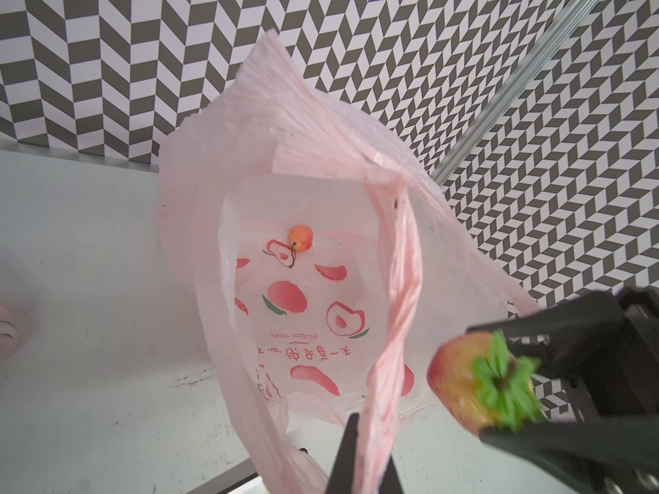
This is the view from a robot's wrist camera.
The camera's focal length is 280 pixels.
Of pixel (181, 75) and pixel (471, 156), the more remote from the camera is pixel (471, 156).
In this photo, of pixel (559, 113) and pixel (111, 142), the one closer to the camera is pixel (111, 142).
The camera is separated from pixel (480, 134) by 665 mm.
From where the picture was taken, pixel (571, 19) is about 525 mm away.
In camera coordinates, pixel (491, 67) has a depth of 556 mm.
